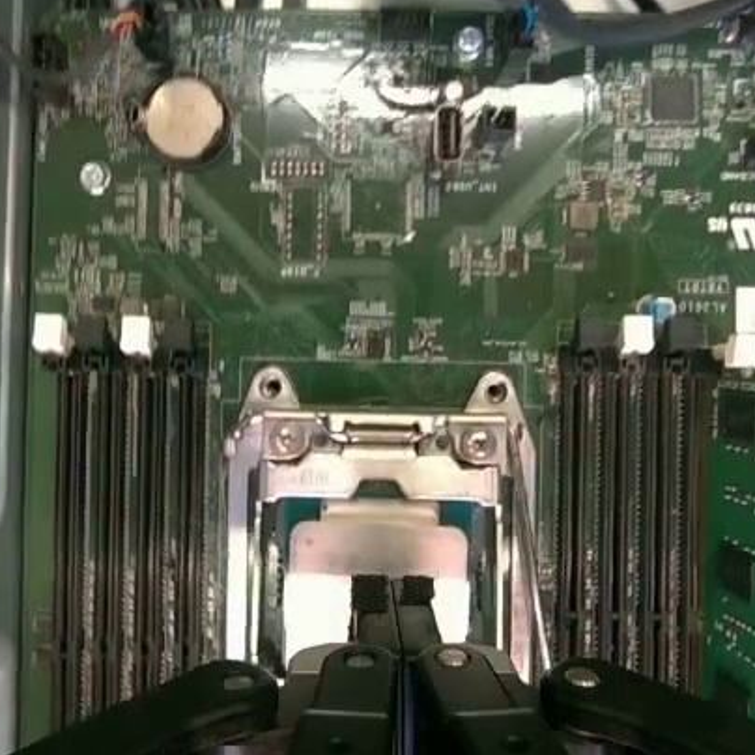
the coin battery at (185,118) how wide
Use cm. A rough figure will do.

Approximately 2 cm.

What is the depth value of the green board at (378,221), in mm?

I'd say 187 mm.

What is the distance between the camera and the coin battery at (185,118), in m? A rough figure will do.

The coin battery at (185,118) sits about 0.18 m away.

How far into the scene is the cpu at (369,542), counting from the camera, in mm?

Depth: 172 mm.

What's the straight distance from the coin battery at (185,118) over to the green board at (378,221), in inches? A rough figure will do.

Around 2 in.

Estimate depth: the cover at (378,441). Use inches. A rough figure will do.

Roughly 7 in from the viewpoint.

